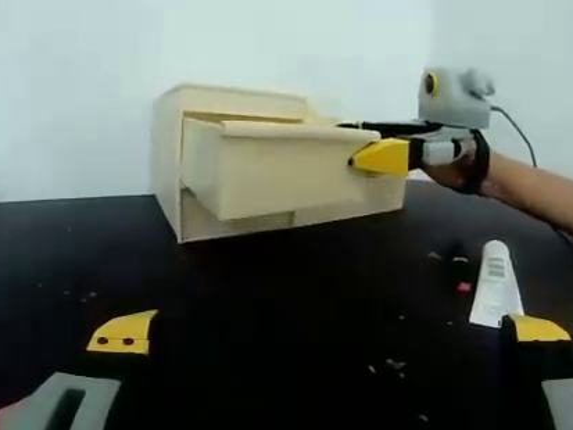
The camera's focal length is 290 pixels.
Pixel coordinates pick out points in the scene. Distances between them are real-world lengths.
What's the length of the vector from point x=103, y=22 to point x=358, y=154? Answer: Around 420 mm, point to point.
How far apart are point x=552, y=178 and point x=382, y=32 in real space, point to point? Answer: My estimate is 532 mm.
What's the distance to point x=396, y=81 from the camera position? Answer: Maybe 646 mm.
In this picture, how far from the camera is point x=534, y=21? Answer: Depth: 408 mm.
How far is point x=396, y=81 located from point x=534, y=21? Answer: Close to 436 mm.
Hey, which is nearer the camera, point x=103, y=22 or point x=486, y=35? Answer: Point x=103, y=22, it seems.
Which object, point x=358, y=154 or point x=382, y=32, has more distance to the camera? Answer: That's point x=382, y=32.
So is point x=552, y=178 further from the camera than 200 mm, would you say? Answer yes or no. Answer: yes
